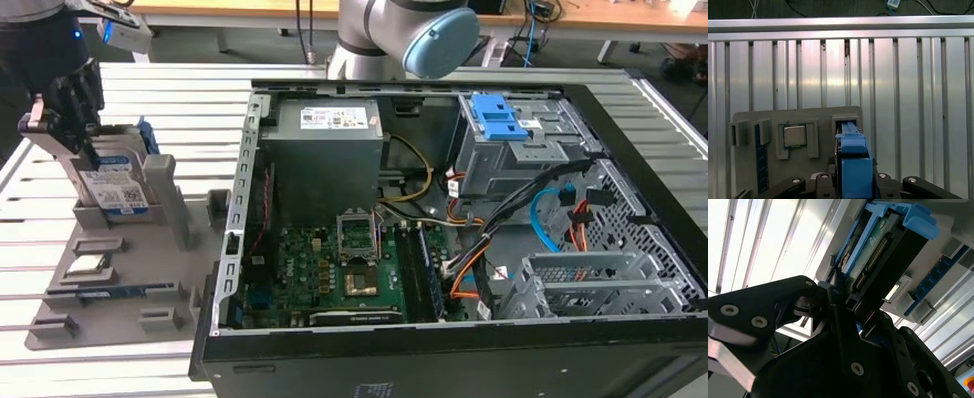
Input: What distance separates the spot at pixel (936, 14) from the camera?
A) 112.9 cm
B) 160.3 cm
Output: A) 112.9 cm
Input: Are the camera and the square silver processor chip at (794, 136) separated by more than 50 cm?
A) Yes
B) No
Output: B) No
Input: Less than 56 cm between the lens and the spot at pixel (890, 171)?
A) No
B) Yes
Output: B) Yes
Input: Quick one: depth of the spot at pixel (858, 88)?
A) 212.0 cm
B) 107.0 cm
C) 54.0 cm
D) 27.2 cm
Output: D) 27.2 cm
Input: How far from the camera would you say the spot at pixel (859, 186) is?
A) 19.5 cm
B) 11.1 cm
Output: B) 11.1 cm
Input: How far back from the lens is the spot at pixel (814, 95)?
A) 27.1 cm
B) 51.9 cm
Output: A) 27.1 cm
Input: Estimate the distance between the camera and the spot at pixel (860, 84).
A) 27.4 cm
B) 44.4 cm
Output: A) 27.4 cm
